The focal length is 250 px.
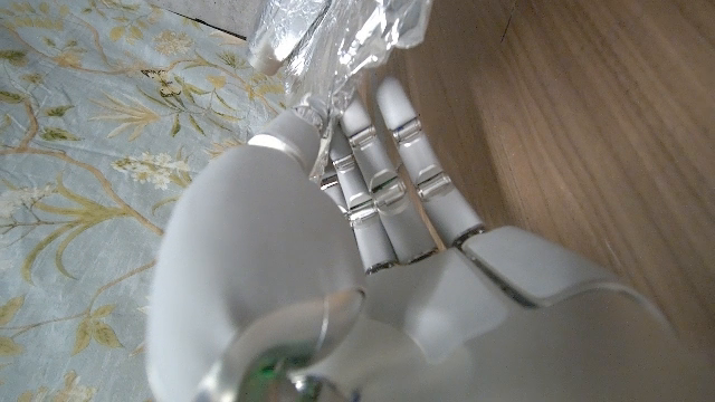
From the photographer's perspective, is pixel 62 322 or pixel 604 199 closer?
pixel 604 199

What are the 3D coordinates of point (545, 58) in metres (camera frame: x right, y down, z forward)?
(0.156, -0.110, 0.202)

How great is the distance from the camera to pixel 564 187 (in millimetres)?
177

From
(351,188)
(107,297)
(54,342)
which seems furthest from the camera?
(107,297)

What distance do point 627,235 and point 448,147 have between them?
0.520 feet

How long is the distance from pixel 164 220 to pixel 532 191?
0.497m

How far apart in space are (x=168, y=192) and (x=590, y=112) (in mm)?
551

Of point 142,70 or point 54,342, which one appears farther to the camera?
point 142,70

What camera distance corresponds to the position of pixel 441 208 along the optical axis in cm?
9.9

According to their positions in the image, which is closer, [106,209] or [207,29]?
[106,209]

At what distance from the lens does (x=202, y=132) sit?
526 mm

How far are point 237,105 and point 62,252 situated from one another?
1.326 feet

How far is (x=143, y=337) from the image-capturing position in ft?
1.084

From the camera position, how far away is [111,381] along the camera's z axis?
0.298 meters

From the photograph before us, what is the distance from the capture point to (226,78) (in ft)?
2.029

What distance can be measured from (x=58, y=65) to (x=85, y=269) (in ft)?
1.248

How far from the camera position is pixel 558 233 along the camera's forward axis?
0.176m

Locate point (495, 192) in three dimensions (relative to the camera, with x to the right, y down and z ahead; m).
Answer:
(0.127, -0.011, 0.221)

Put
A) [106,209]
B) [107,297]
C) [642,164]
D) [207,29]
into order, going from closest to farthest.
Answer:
[642,164] → [107,297] → [106,209] → [207,29]

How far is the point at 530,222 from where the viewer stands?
19.3 cm

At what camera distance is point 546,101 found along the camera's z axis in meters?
0.196

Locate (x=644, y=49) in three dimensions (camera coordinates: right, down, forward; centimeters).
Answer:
(17.8, -8.8, 15.3)

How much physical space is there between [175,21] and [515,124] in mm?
804
